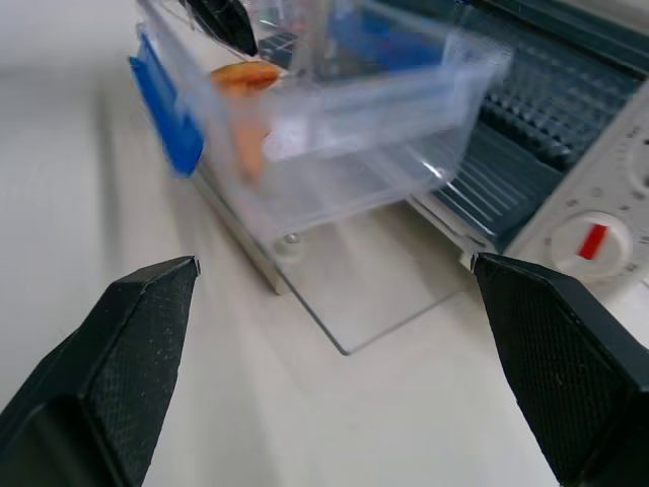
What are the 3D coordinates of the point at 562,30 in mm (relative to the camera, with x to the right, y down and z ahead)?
(158, -136, 256)

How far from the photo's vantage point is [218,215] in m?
0.270

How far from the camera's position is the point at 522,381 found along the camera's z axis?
0.255 feet

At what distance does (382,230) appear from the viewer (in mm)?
294

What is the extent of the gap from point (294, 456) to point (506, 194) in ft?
0.851

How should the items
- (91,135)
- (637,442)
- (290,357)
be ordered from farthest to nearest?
(91,135) > (290,357) > (637,442)

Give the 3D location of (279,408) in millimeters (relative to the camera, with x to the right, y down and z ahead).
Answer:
(-17, 76, 182)

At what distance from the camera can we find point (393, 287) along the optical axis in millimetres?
258

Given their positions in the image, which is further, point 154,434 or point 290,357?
point 290,357

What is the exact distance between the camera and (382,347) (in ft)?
0.717

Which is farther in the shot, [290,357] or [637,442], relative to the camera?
[290,357]

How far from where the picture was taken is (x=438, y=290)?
267 millimetres

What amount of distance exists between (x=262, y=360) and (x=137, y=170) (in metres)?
0.175

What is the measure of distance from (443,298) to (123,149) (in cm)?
25.6

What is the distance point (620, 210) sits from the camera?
21.3 centimetres

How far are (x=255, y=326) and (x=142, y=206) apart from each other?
0.385 ft

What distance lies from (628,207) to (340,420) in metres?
0.186

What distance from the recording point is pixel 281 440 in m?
0.171

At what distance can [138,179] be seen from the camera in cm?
28.1

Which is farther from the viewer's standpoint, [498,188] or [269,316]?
[498,188]

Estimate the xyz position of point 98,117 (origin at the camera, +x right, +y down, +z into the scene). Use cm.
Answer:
(-17.8, -10.2, 32.5)

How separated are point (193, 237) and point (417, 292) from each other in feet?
0.482

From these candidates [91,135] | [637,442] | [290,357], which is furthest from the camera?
[91,135]
